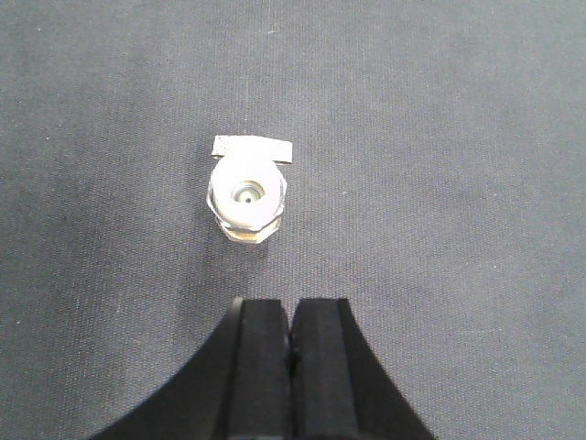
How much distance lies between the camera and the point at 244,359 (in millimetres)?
83

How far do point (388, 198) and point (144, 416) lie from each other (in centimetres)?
24.7

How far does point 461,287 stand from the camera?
0.281 metres

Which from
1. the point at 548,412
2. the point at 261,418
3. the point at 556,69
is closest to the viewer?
the point at 261,418

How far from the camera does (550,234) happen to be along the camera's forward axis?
0.966 feet

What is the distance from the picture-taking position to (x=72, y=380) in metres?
0.251

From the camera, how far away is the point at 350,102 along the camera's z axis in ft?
1.024

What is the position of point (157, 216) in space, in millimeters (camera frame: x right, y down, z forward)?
(-77, 10, 281)

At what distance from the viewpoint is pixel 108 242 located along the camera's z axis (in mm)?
275

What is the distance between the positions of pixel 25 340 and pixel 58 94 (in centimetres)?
15.4

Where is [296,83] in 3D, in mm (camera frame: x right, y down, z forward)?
(10, -81, 315)

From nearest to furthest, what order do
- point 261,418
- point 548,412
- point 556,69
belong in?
point 261,418, point 548,412, point 556,69

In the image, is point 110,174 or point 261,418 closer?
point 261,418

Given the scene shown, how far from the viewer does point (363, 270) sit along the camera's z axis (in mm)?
280

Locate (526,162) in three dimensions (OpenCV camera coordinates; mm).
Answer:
(163, -25, 305)

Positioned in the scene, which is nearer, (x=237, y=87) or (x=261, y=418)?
(x=261, y=418)

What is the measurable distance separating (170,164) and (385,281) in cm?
15.4

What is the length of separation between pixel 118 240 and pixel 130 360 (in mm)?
70

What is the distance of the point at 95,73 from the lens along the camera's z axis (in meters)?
0.304

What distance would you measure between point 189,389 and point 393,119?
266 millimetres

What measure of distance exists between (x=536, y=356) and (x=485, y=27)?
23.2cm

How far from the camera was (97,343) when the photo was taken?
25.8cm
